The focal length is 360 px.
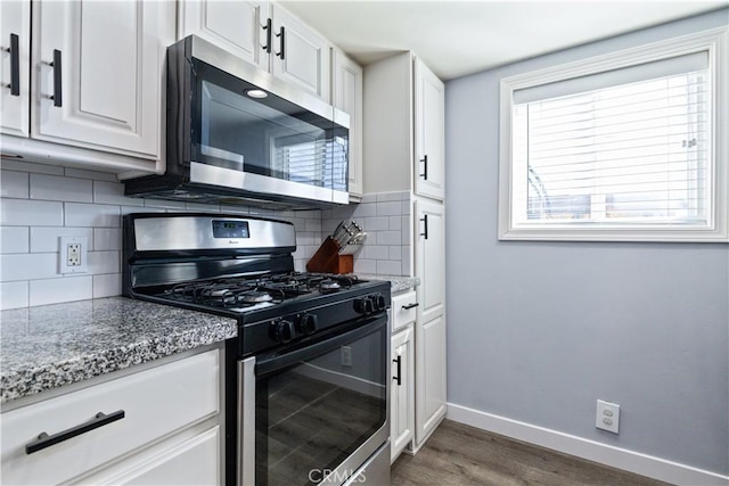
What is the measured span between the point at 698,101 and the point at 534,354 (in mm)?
1495

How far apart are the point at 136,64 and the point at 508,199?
1.89 metres

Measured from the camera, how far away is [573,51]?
1.98m

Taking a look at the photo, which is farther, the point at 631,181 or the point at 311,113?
the point at 631,181

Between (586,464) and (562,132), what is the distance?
1.79 metres

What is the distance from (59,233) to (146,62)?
1.98 feet

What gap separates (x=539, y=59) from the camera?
208cm

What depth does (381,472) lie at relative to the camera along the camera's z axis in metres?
1.51

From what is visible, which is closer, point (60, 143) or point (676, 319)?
point (60, 143)

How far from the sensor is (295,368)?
108cm

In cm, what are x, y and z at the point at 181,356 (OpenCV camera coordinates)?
(-42, 26, 83)

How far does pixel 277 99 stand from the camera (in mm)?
1394

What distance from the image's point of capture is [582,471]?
5.96 ft

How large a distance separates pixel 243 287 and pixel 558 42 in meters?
2.01

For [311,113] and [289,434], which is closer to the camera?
[289,434]

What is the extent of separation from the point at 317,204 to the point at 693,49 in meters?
1.92

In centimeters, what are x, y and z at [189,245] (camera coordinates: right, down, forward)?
(-67, 1, 139)

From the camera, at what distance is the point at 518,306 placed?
212 centimetres

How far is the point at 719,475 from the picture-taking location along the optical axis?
165 centimetres

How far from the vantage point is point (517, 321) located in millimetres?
2125

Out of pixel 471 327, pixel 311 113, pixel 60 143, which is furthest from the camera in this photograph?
pixel 471 327

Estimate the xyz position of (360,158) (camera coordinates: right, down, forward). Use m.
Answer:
(-0.02, -0.48, 2.07)

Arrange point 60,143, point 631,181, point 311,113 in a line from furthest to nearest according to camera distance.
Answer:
1. point 631,181
2. point 311,113
3. point 60,143
